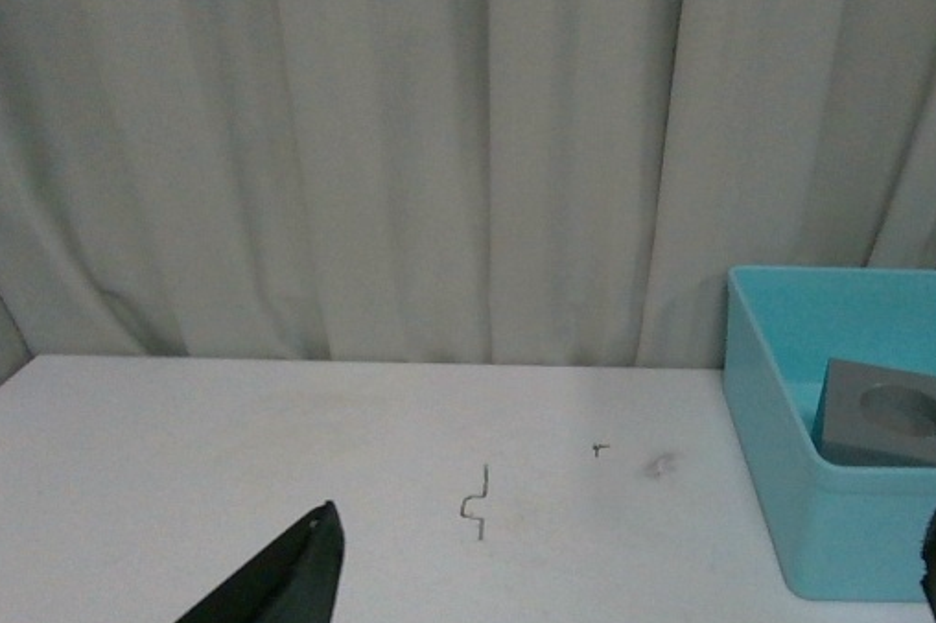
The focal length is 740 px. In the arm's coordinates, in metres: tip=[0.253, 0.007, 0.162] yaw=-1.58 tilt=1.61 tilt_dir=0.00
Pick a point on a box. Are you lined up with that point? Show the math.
Box: at (844, 535)
Going straight down, the gripper lands: below the image
Gap right in the image ≈ 0.150 m
Gap up in the image ≈ 0.213 m
Image right, in the arm's axes = (cos(yaw), sin(yaw)) = (cos(-1.58), sin(-1.58)) = (-0.009, -1.000)
Image up, in the arm's axes = (-sin(yaw), cos(yaw)) = (1.000, -0.009)
Move = gap right × image right + gap up × image up = 0.150 × (-0.009, -1.000) + 0.213 × (1.000, -0.009) = (0.212, -0.152) m
Target = tip + move = (0.253, 0.007) + (0.212, -0.152) = (0.465, -0.145) m
Distance to move = √(0.212² + (-0.152)²) = 0.261 m
Lined up (within 0.02 m)? 0.261 ≥ 0.02, so no
